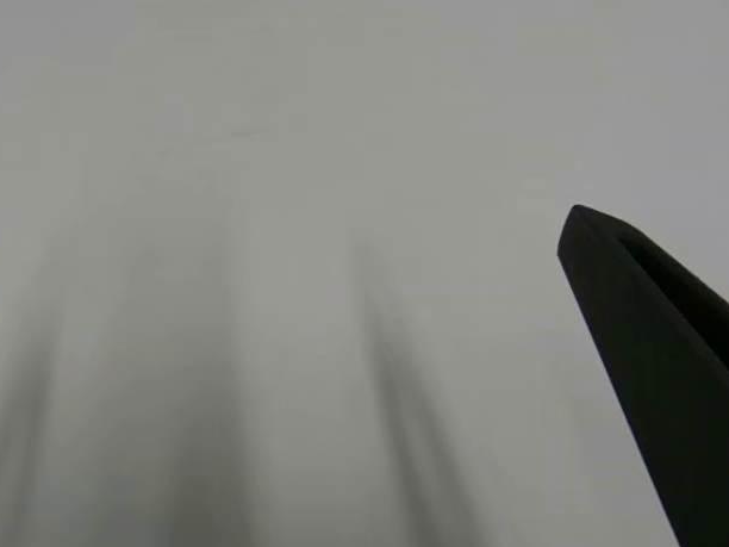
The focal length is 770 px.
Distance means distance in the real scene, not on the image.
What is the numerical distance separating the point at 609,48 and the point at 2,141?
27.7 centimetres

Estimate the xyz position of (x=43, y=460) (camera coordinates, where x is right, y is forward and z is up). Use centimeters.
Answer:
(-8.8, 20.1, -5.2)

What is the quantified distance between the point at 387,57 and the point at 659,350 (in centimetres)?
28.7

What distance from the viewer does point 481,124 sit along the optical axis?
328mm

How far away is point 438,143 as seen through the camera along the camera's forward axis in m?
0.317

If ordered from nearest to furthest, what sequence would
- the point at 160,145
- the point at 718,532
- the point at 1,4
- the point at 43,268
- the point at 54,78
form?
the point at 718,532
the point at 43,268
the point at 160,145
the point at 54,78
the point at 1,4

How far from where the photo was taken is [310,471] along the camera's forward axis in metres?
0.205

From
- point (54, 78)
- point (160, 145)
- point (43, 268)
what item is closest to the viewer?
point (43, 268)

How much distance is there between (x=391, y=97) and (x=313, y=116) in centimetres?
3.6

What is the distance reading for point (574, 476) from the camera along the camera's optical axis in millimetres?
209

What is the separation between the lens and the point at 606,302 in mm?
117

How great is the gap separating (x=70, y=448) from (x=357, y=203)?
5.37 inches

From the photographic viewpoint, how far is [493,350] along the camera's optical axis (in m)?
0.239

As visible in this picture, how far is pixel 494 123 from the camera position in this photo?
328 millimetres

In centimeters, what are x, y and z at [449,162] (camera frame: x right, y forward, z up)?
(3.1, 30.7, 4.3)

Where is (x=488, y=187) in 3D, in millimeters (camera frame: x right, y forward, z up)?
(44, 296, 32)

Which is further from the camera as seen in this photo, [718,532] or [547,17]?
[547,17]

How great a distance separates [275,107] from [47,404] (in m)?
0.173

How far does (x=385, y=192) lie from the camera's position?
29.2 centimetres

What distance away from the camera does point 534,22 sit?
394 millimetres

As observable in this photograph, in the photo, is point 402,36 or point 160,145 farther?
point 402,36

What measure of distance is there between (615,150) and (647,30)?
0.345 feet

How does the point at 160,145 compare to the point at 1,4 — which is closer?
the point at 160,145
